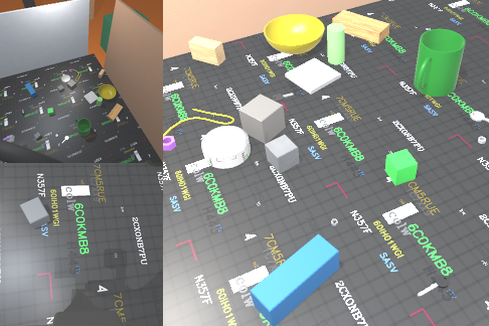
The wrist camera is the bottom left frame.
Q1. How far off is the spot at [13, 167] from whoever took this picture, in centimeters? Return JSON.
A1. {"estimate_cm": 20.9}

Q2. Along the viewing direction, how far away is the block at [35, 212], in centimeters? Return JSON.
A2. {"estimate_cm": 17.3}

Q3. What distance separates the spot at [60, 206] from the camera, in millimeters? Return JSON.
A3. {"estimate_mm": 212}

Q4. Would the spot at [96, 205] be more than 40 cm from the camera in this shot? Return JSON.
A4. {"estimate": false}

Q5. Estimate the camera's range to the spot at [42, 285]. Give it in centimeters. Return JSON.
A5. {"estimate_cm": 18.4}

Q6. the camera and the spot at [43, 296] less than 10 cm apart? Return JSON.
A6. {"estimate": false}

